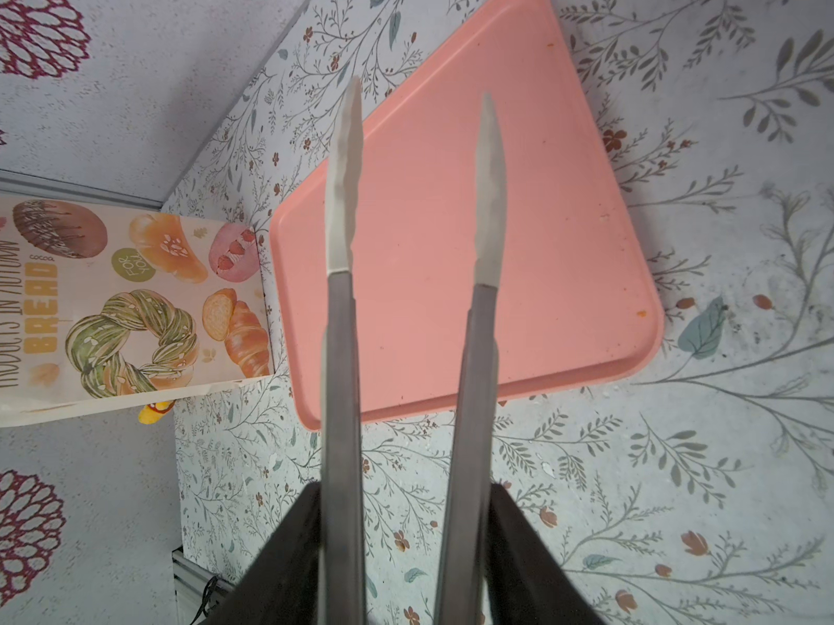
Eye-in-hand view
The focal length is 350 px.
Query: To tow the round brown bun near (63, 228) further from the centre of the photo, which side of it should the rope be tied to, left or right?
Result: left
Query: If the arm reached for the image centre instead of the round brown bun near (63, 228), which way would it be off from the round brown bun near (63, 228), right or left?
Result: right
